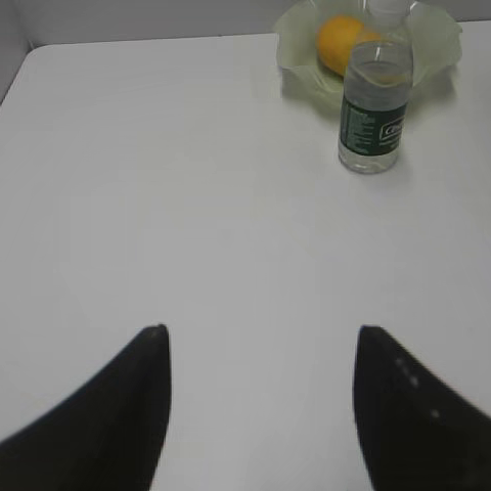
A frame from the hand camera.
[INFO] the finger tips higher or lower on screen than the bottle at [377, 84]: lower
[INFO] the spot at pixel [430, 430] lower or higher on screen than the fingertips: lower
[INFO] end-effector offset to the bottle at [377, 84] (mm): right: 104 / up: 33 / forward: 343
